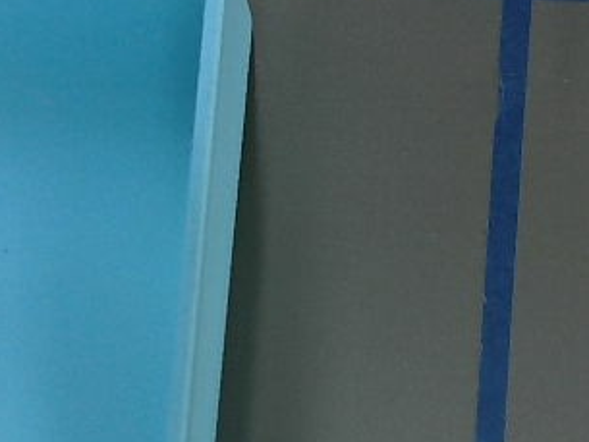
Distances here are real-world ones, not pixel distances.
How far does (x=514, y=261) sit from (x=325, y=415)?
8.6cm

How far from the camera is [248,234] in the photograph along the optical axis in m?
0.316

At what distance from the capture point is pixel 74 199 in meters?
0.319

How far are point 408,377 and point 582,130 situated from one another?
0.106m

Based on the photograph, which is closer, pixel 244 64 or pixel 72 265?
pixel 244 64

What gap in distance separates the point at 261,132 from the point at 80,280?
0.082m

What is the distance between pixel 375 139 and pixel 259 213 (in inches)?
1.90

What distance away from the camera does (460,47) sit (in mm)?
307

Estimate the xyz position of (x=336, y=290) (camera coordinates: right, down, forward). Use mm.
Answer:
(15, 24, 315)

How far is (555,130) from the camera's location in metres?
0.305

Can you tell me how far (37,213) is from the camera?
1.051 ft

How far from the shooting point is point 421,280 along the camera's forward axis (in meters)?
0.312

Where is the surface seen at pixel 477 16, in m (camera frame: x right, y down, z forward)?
(0.064, -0.072, 0.305)

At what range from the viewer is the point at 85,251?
32.0 centimetres

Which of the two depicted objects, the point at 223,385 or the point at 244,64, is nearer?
the point at 244,64

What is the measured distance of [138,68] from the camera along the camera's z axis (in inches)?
12.39

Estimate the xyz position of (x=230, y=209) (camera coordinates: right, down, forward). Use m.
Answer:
(-0.021, -0.004, 0.298)

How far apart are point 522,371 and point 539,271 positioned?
36 millimetres

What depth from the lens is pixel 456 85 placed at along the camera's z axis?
307 millimetres

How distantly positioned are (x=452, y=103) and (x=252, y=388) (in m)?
0.123
